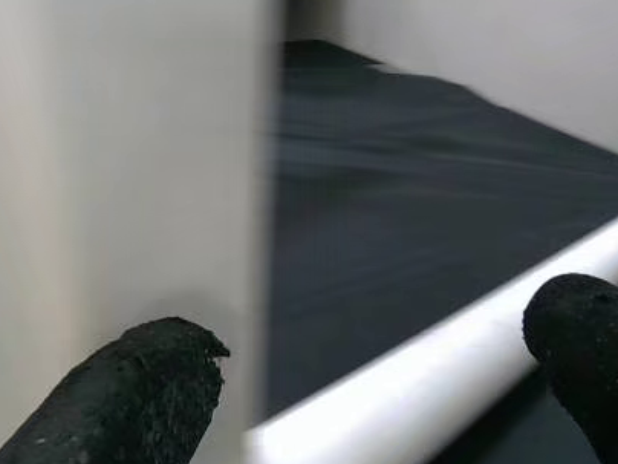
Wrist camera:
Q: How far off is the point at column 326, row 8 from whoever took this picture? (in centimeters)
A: Close to 80.7 cm.
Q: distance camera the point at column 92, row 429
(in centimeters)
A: The camera is 6.6 cm from the point at column 92, row 429.
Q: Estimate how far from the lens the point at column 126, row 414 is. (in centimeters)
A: Somewhere near 7.1 cm.
